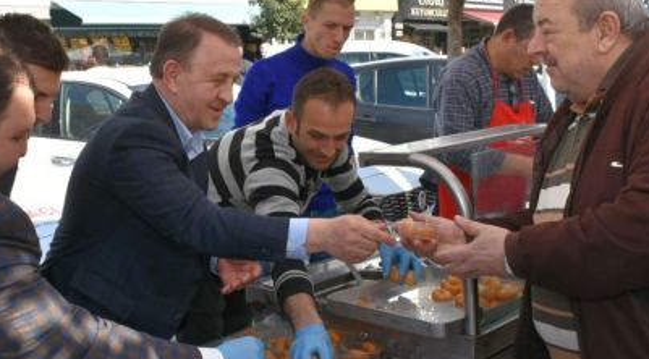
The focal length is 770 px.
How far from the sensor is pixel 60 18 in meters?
23.1

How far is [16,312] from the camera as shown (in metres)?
1.24

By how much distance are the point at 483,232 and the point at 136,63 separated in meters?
21.8

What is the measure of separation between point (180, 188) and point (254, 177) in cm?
50

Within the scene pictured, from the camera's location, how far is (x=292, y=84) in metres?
3.95

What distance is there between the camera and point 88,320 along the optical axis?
1368 millimetres

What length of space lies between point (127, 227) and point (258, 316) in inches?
33.6

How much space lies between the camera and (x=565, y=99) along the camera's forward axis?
2083 mm

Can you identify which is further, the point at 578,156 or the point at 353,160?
the point at 353,160

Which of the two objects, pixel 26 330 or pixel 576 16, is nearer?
pixel 26 330

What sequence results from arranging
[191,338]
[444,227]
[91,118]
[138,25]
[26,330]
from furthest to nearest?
[138,25] > [91,118] > [191,338] > [444,227] > [26,330]

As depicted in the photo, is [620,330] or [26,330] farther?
[620,330]

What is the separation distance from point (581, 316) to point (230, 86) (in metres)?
1.17

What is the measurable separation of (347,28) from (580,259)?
2606mm

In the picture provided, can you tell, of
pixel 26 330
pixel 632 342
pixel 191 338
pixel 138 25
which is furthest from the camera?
pixel 138 25

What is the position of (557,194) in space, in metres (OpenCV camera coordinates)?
(0.56, 0.04, 1.94)

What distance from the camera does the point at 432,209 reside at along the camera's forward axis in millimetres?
3970

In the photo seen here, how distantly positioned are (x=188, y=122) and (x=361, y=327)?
82 cm

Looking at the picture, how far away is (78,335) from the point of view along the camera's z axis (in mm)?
1329

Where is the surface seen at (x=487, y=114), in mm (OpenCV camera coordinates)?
(785, -317, 3823)

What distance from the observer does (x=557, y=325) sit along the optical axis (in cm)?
189

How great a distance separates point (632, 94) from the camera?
171 centimetres

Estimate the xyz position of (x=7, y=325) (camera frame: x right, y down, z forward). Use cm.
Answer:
(-52, 24, 122)
